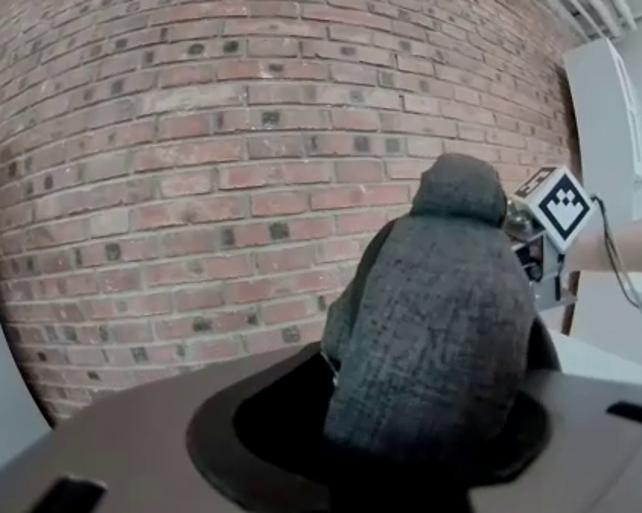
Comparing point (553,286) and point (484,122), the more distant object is point (484,122).
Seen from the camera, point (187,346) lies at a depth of 0.501 m.
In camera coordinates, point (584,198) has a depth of 0.136 m.
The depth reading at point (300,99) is 0.444 m.
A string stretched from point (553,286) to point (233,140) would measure 0.592 m.
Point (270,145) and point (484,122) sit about 0.646 m from each other.
